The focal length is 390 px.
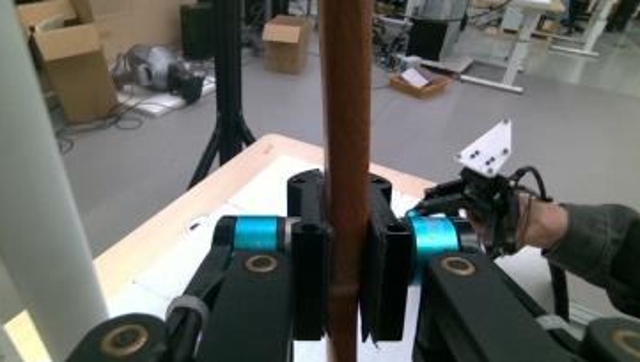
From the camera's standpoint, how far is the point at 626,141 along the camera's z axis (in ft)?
8.739

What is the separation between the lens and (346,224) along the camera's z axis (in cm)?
8.6

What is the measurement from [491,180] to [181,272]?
400mm

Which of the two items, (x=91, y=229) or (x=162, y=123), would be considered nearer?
(x=91, y=229)

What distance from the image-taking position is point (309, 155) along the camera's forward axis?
2.690 feet

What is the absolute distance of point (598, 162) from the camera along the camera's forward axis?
235.4cm

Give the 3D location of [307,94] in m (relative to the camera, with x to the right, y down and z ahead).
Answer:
(-0.095, -0.622, 2.796)

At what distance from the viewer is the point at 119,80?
238.3cm

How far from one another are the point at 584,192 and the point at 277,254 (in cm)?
239.2

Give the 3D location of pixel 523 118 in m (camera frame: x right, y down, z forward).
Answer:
(1.447, -0.448, 2.819)

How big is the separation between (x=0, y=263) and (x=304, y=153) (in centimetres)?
119.8

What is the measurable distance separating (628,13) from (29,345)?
6670 millimetres

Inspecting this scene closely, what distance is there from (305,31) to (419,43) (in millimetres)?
1082

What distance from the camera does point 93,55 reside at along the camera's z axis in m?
1.953

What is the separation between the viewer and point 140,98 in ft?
7.670

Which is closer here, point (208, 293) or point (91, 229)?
point (208, 293)

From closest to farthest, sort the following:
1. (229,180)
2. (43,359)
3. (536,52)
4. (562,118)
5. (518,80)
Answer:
(43,359) < (229,180) < (562,118) < (518,80) < (536,52)

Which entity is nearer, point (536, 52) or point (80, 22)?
point (80, 22)

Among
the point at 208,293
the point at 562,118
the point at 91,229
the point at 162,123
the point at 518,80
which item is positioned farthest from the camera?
the point at 518,80

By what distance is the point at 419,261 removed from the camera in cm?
8.1

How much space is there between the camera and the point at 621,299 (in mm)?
470

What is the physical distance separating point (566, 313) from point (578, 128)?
271.3 cm

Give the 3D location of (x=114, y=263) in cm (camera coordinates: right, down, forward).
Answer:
(-28.7, 11.5, 51.8)
